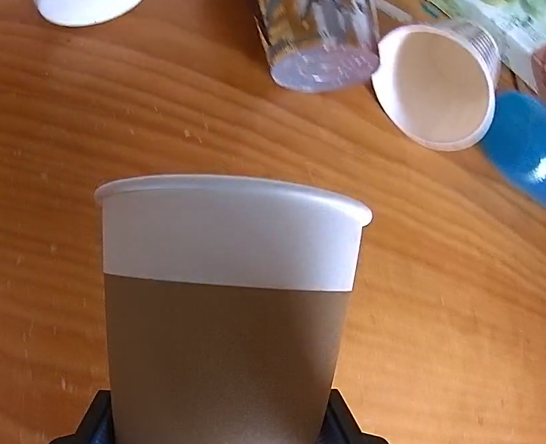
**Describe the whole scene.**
A brown and white cup is held upright in the foreground, with dark gripper tips showing on either side at the bottom edge. Behind it is an orange-brown wooden surface with several objects along the top, including a cup on its side with its open end showing and a shiny blue object at the right edge.

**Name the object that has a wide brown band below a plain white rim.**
A paper cup.

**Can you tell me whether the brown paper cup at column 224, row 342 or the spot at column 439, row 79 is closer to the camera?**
The brown paper cup

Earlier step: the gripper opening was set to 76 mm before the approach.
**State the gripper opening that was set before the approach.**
The gripper opening was set to 76 mm.

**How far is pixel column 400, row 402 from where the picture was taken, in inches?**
7.7 inches

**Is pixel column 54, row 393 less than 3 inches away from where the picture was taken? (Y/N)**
N

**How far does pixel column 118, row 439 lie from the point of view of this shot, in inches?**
3.4 inches

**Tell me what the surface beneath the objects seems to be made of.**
It seems to be made of wood, with the grain clearly showing.

